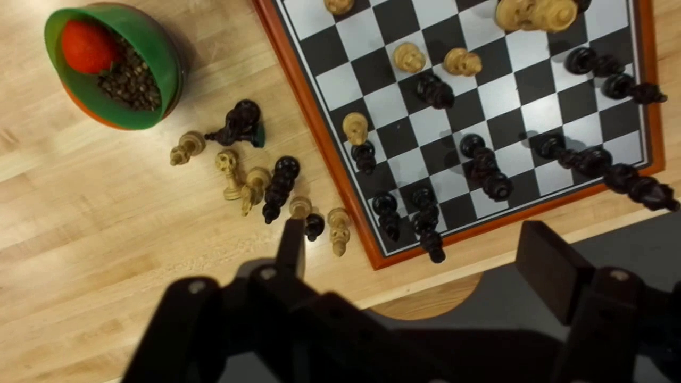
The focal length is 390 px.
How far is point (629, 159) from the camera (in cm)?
45.8
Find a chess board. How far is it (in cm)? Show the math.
Pixel: (523, 101)
Edges: (313, 134), (659, 108)
Apparent size = sqrt((659 - 313)**2 + (134 - 108)**2) = 347 px
True size ~ 38.9 cm
Depth = focal length * true size / apparent size = 390 * 38.9 / 347 = 43.7 cm
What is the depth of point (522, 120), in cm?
44.1
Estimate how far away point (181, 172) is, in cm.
47.4
